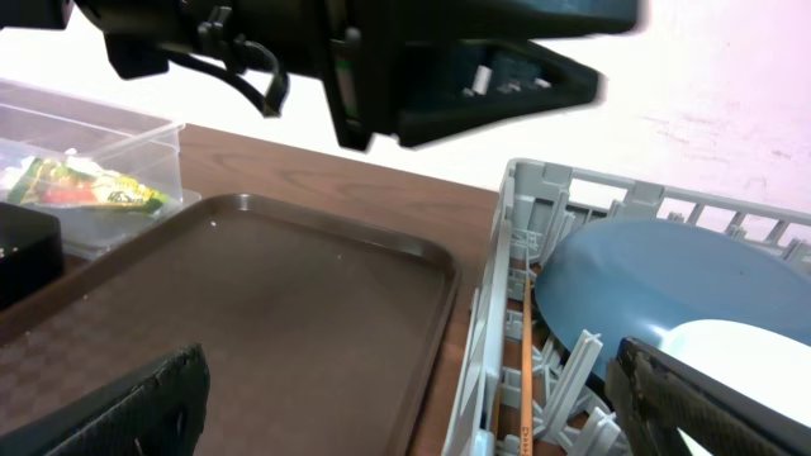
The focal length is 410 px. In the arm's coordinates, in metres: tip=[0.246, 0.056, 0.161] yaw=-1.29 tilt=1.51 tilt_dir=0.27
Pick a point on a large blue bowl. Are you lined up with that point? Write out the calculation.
Large blue bowl: at (640, 276)
Going straight down, the gripper lands: below the image
Gap right in the image ≈ 0.162 m
Gap up in the image ≈ 0.152 m
Image right, in the arm's axes = (cos(yaw), sin(yaw)) = (cos(-1.29), sin(-1.29)) = (0.277, -0.961)
Image up, in the arm's axes = (-sin(yaw), cos(yaw)) = (0.961, 0.277)
Move = gap right × image right + gap up × image up = 0.162 × (0.277, -0.961) + 0.152 × (0.961, 0.277) = (0.191, -0.114) m
Target = tip + move = (0.246, 0.056) + (0.191, -0.114) = (0.437, -0.058) m
Distance to move = √(0.191² + (-0.114)²) = 0.222 m
Lined up (within 0.02 m)? 0.222 ≥ 0.02, so no
